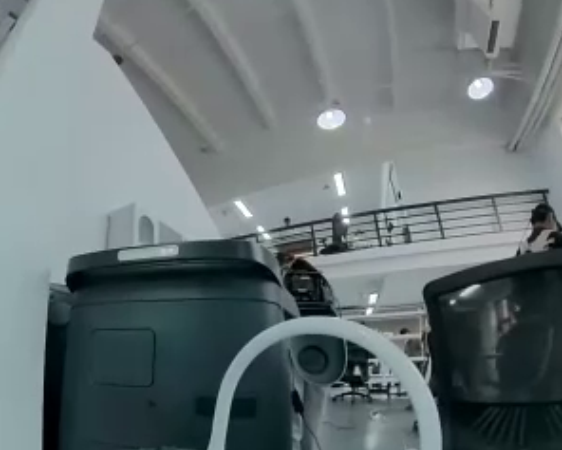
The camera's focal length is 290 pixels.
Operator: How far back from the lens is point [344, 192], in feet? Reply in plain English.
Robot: 26.6 ft from the camera.
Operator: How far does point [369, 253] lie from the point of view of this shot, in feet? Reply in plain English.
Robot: 20.3 ft or so.
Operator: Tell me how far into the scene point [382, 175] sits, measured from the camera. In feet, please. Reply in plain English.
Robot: Looks like 24.4 ft.
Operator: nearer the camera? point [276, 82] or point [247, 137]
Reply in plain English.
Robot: Point [276, 82] sits closer.
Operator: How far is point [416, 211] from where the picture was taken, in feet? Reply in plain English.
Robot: 21.8 ft or so.
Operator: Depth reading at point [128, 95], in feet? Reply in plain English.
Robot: It's roughly 8.7 ft from the lens.
